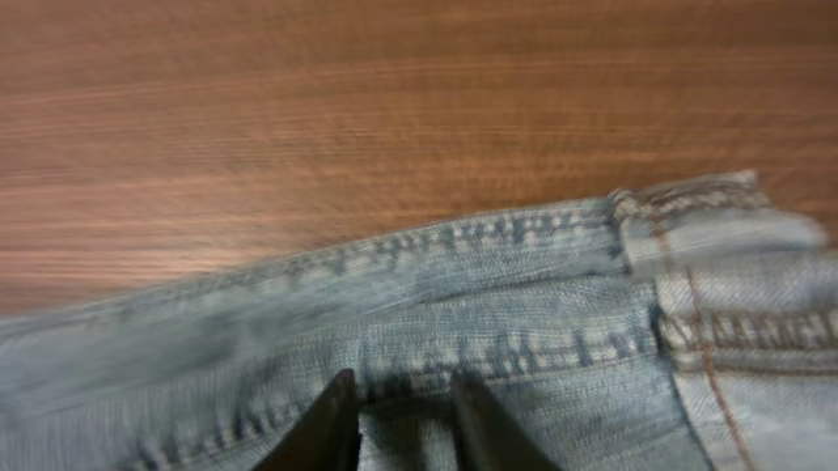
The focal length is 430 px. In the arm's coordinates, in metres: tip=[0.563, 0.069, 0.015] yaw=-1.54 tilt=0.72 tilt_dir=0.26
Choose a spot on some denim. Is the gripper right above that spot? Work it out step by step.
Denim: at (161, 378)
Spot straight below the gripper: (425, 384)
Offset right in the picture ~ -0.082 m
Offset up in the picture ~ 0.000 m
Picture right, in the arm's axes = (cos(yaw), sin(yaw)) = (cos(-1.54), sin(-1.54)) = (0.031, -1.000)
Picture up, in the arm's axes = (-sin(yaw), cos(yaw)) = (1.000, 0.031)
Move = offset right * picture right + offset up * picture up = -0.082 * (0.031, -1.000) + 0.000 * (1.000, 0.031) = (-0.003, 0.082) m
Goal = tip + move = (0.563, 0.069) + (-0.003, 0.082) = (0.560, 0.151) m
Distance to move = sqrt((-0.003)**2 + 0.082**2) = 0.082 m
Lined up (within 0.02 m)? 0.082 >= 0.02, so no
